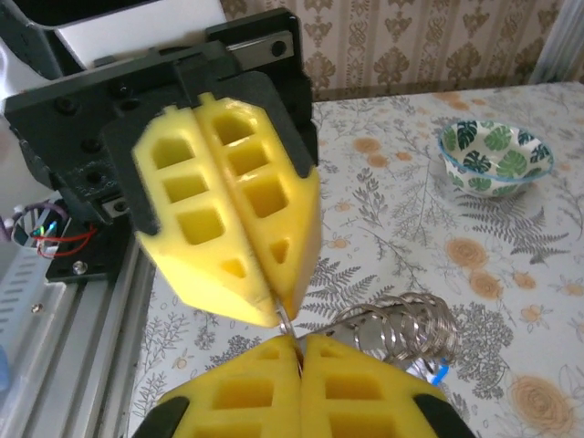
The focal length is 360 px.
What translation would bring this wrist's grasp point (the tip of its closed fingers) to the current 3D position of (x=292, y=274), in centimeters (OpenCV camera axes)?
(-0.2, -2.2, -0.4)

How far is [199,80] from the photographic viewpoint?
0.356 feet

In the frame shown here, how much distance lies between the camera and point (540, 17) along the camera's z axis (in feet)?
2.09

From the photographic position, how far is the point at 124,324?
12.82 inches

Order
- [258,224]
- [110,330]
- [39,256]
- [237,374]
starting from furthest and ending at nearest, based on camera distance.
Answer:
1. [39,256]
2. [110,330]
3. [258,224]
4. [237,374]

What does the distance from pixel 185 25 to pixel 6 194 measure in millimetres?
479

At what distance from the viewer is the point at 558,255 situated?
361 mm

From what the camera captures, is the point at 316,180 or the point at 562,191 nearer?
the point at 316,180

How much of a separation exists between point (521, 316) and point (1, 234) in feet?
1.73

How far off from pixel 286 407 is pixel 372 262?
315mm

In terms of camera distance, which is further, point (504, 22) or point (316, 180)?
point (504, 22)

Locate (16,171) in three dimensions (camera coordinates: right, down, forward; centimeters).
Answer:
(-39.5, -6.8, 50.1)

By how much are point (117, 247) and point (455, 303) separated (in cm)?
34.2

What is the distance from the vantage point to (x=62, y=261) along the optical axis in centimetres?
36.4

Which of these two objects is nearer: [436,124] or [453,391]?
[453,391]

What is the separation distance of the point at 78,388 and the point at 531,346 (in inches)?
14.68

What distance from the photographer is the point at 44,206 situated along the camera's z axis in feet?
1.43

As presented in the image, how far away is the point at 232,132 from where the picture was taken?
107mm

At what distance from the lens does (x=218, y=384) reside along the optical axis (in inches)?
2.69

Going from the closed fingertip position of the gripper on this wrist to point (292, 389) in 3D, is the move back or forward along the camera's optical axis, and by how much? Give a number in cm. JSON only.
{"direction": "back", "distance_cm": 2.8}

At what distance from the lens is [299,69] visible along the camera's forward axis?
14.5 cm

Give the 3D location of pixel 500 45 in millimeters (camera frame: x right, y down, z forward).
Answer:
(388, -327, 664)

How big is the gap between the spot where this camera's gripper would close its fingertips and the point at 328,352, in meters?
0.01

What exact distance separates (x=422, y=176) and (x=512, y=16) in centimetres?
41.8

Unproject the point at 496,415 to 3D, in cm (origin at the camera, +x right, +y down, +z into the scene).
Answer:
(14.8, 14.4, 25.8)

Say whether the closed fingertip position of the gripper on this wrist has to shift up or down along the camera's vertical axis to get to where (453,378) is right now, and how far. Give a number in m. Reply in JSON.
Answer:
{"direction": "down", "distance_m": 0.090}

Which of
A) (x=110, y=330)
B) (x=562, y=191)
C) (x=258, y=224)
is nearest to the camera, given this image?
(x=258, y=224)
